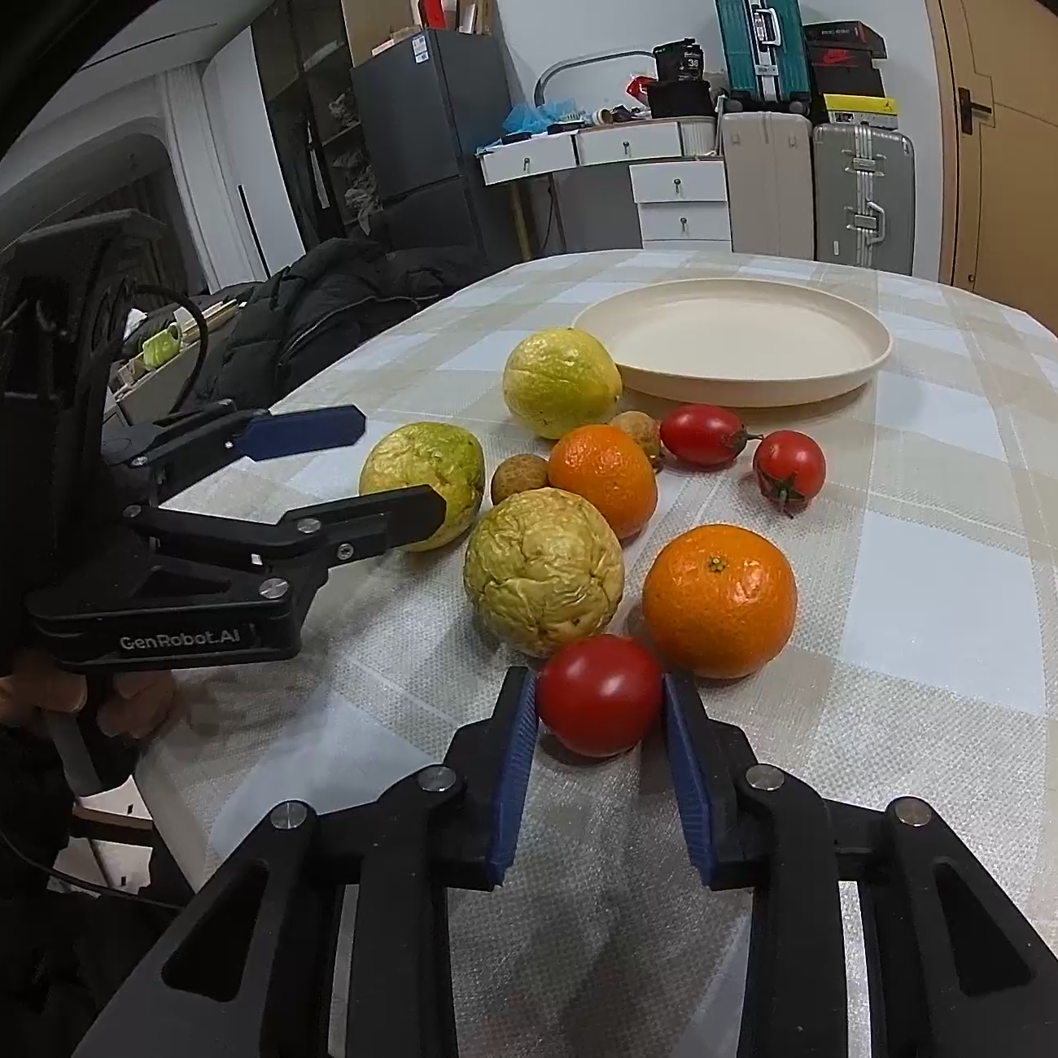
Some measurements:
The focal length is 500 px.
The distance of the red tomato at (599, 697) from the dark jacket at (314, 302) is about 879 mm.
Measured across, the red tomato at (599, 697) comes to 31 mm.
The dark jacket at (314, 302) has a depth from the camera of 670 mm.
